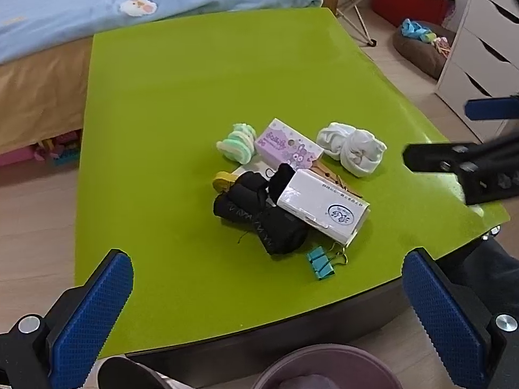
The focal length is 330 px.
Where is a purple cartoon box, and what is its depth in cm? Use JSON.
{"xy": [289, 145], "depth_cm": 32.1}
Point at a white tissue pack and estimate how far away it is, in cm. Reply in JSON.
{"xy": [326, 204], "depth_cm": 25.0}
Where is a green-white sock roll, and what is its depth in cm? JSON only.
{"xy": [236, 145], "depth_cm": 31.7}
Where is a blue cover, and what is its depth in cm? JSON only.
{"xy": [15, 11], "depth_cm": 64.7}
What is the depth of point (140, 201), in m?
0.300
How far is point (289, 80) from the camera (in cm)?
45.7
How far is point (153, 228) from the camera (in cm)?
28.1
